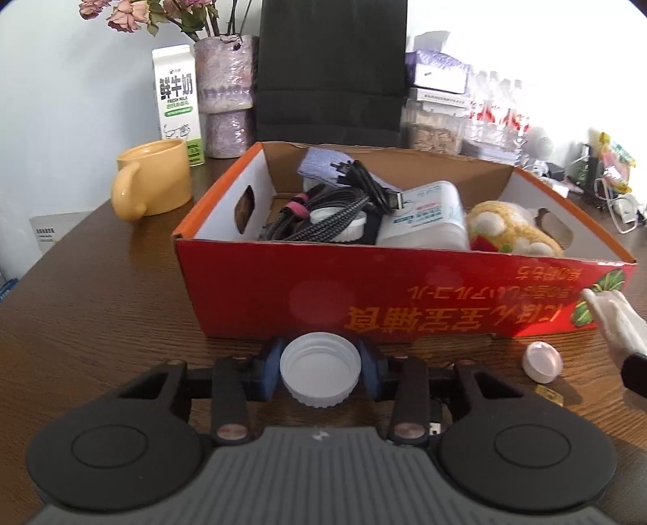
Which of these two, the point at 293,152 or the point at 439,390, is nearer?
the point at 439,390

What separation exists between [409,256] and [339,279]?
0.04m

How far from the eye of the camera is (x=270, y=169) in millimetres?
335

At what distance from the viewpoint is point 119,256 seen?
0.25 m

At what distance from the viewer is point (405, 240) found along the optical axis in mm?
185

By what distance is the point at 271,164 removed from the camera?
33.1 centimetres

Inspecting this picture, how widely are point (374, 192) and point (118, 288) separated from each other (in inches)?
8.64

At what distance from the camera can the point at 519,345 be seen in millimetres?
172

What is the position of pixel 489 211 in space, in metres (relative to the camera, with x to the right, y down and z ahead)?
(0.136, -0.047, 0.213)

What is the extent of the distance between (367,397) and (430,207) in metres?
0.13

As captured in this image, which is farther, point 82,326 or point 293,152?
point 293,152

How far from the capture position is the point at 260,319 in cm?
16.2

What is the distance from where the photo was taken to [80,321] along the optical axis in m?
0.18

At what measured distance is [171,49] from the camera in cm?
37.1

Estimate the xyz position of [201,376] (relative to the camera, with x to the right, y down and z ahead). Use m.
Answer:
(-0.039, 0.035, 0.090)

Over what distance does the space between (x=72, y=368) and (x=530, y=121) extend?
873 millimetres

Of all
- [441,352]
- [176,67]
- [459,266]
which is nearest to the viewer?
[459,266]

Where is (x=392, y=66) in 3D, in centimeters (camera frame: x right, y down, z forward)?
(11.8, -34.1, 41.1)

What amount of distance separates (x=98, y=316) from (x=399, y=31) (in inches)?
22.03

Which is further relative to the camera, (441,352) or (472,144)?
(472,144)

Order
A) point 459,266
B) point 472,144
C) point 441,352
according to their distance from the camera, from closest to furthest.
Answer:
point 459,266 → point 441,352 → point 472,144

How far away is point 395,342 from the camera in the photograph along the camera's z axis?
17.4 centimetres

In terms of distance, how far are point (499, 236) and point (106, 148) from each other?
2.839 ft
